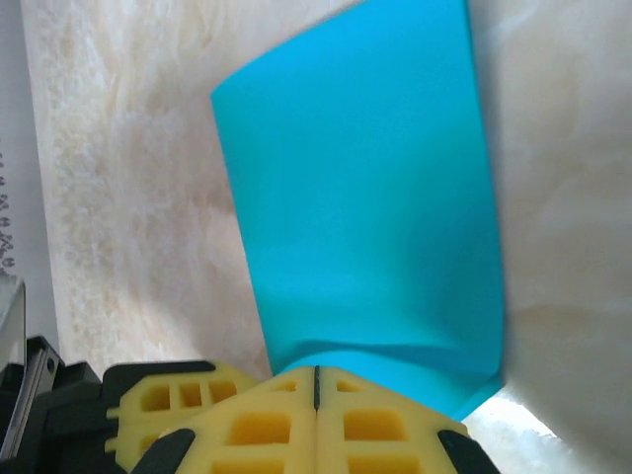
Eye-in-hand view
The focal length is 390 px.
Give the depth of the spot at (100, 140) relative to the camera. Around 12.4 in
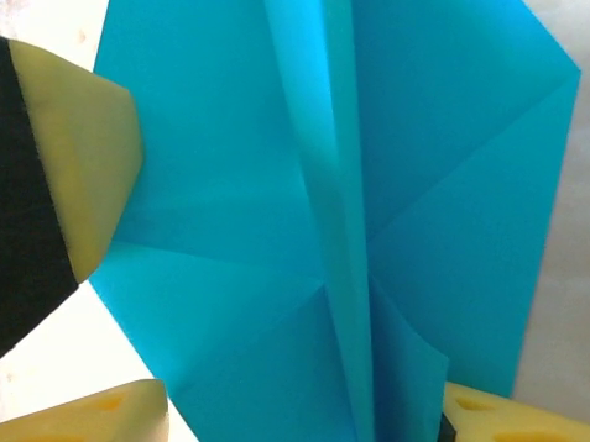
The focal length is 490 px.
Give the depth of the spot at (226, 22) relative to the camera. Around 3.7 in
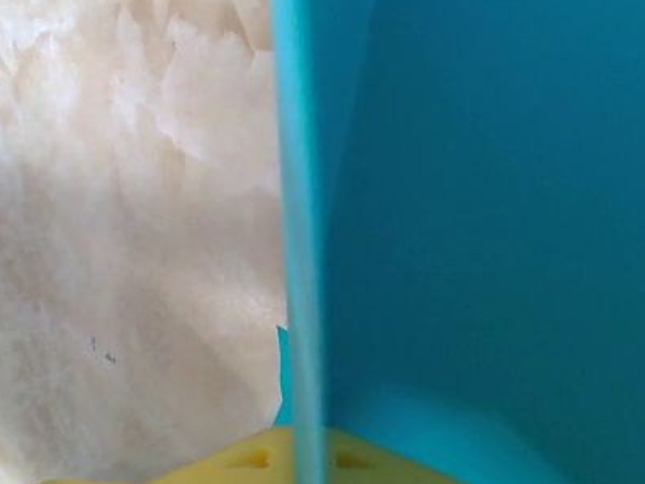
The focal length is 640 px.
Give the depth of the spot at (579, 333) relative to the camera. Around 3.7 in
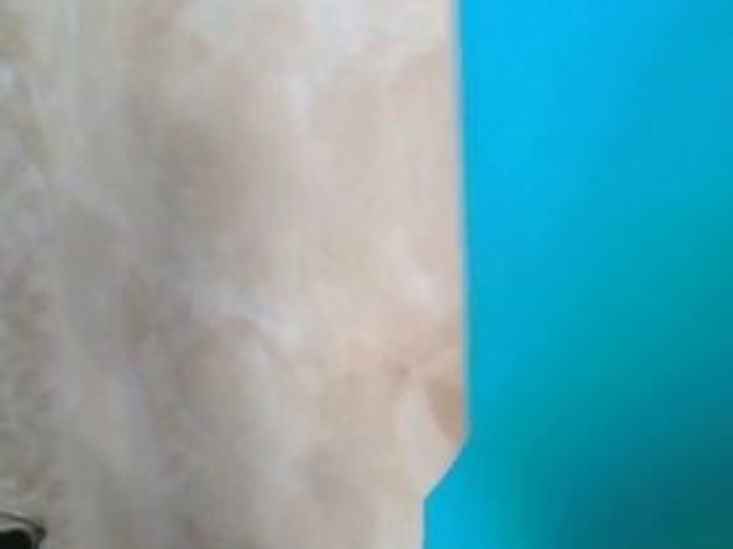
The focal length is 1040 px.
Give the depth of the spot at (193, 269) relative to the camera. Around 6.5 in
